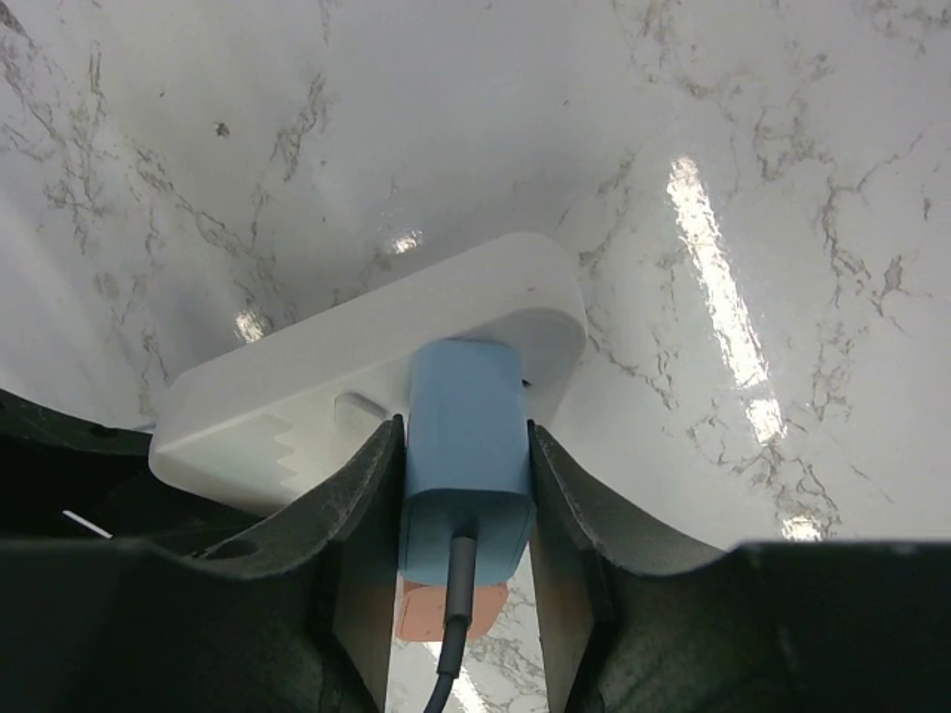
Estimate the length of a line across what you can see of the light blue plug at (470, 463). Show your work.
Real size ~ 2.6 cm
Edge pixels: (407, 459), (529, 468)
Size in pixels = sqrt((529 - 407)**2 + (468 - 459)**2) = 122 px
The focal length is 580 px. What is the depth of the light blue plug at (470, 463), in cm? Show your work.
Distance = focal length * real size / size in pixels = 580 * 2.6 / 122 = 12.4 cm
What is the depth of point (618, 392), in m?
0.221
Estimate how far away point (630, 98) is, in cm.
18.3
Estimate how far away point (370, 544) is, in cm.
9.4
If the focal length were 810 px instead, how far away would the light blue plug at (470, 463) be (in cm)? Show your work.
Distance = focal length * real size / size in pixels = 810 * 2.6 / 122 = 17.3 cm
